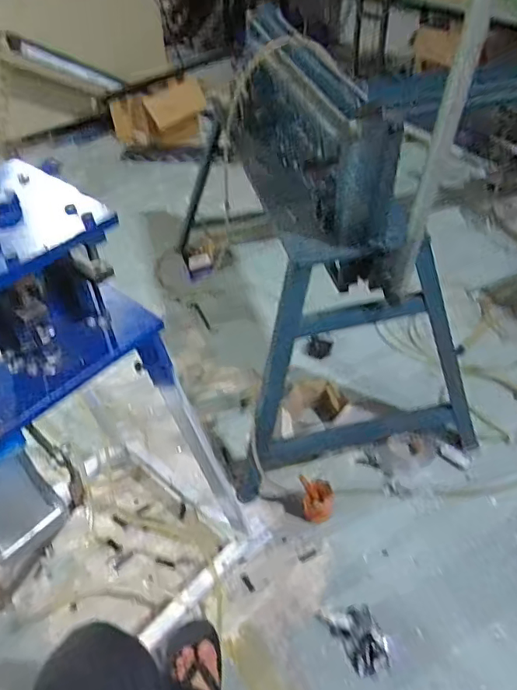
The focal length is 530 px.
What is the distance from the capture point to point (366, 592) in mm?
1112

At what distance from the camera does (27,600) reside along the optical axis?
1107 mm

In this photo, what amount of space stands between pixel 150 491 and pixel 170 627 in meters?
0.382

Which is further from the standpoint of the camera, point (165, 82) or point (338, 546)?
point (165, 82)

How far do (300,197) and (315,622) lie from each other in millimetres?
875

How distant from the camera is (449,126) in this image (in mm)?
794

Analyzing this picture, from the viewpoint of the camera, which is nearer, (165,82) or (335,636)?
(335,636)

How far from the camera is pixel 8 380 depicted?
624 mm

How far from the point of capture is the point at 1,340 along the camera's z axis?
2.217 ft

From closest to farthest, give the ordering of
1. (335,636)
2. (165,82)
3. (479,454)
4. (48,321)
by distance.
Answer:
1. (48,321)
2. (335,636)
3. (479,454)
4. (165,82)

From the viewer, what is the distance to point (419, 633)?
1.053 meters

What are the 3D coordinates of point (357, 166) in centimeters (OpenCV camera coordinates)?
(17.2, -31.5, 93.9)

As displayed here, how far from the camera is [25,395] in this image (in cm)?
61.0

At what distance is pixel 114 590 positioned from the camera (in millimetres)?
1139

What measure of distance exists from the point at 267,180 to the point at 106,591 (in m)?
0.963

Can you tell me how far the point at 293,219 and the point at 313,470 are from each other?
0.599 m

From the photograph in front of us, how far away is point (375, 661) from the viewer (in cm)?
102.6

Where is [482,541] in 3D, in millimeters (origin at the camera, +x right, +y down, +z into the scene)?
(492, 434, 1185)

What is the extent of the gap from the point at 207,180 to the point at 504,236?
1.092 meters

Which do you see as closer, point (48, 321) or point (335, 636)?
point (48, 321)

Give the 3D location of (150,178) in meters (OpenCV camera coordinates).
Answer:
(-0.508, -0.778, 2.443)

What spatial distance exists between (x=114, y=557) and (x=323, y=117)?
103.7 centimetres

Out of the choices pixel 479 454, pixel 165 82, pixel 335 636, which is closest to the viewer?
pixel 335 636
